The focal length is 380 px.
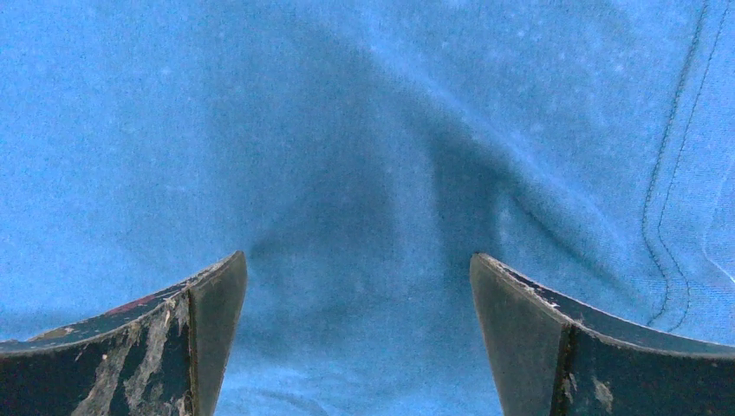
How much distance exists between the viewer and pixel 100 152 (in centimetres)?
15.5

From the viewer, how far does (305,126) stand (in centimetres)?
14.7

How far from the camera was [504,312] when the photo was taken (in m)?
0.115

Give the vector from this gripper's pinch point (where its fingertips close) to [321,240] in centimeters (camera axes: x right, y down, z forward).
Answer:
(-1.5, -0.8, 0.4)

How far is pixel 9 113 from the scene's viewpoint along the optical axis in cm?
15.5

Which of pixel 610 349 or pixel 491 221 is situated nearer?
pixel 610 349

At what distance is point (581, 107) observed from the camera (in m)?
0.139

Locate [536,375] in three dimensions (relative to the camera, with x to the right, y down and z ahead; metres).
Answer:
(0.043, 0.042, 0.094)

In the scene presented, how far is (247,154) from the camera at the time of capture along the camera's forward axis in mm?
150

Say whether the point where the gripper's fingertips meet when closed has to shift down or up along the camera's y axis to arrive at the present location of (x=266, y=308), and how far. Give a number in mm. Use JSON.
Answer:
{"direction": "down", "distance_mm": 21}

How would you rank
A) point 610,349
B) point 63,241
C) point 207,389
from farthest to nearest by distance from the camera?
1. point 63,241
2. point 207,389
3. point 610,349

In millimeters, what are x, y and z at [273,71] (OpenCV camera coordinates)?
(-37, -54, 145)

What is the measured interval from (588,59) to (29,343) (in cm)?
17.7

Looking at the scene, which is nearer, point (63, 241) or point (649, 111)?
point (649, 111)

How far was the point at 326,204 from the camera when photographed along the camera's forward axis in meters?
0.151

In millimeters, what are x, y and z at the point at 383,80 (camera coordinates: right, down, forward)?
(6, -50, 143)

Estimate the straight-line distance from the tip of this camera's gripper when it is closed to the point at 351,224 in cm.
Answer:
1.5

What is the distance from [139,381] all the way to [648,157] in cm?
17.5

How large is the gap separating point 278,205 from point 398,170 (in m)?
0.050

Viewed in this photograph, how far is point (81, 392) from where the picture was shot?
0.202 feet

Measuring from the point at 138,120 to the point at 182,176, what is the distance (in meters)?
0.029

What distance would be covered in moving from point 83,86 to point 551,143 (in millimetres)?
188

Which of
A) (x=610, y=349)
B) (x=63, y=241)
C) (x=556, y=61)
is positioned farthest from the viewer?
(x=63, y=241)

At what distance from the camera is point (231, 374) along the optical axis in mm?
166

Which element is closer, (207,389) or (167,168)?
(207,389)

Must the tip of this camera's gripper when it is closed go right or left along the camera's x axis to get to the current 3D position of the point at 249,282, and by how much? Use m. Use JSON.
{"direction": "left", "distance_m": 0.046}

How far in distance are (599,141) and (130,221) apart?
7.55 inches
